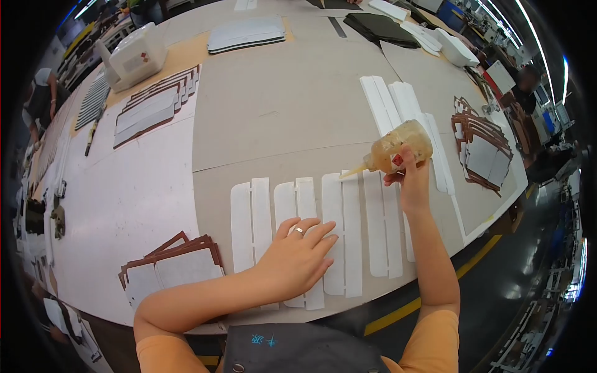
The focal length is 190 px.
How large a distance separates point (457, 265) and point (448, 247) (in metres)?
1.368

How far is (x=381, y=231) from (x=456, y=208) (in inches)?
9.51

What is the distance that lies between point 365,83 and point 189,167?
0.448 m

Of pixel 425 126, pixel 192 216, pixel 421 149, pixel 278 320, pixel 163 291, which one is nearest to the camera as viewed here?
pixel 163 291

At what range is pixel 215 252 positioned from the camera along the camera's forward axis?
11.27 inches

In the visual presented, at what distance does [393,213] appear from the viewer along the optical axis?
33.8 cm

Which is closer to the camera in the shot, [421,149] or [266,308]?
[421,149]

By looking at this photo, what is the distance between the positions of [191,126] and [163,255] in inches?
10.61

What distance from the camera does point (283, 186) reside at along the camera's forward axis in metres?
0.329

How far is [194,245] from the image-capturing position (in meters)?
0.282

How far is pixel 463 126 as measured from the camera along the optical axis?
393mm

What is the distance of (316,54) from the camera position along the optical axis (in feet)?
1.379

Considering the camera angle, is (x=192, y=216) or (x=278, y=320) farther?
(x=192, y=216)

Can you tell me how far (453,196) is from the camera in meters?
0.368

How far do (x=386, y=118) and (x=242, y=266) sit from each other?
1.392ft

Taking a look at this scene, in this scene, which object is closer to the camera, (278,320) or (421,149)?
(421,149)

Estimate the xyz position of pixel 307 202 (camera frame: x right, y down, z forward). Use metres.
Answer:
(0.008, 0.015, 0.327)

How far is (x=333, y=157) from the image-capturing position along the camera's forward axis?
35.9 cm

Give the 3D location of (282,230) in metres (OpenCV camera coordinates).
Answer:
(-0.026, 0.048, 0.249)

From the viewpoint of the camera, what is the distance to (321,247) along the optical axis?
237 mm

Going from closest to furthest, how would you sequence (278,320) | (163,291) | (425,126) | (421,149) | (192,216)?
1. (163,291)
2. (421,149)
3. (278,320)
4. (192,216)
5. (425,126)

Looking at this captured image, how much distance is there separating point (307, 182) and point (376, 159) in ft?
0.409

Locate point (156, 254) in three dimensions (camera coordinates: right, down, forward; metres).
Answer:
(-0.269, 0.113, 0.264)
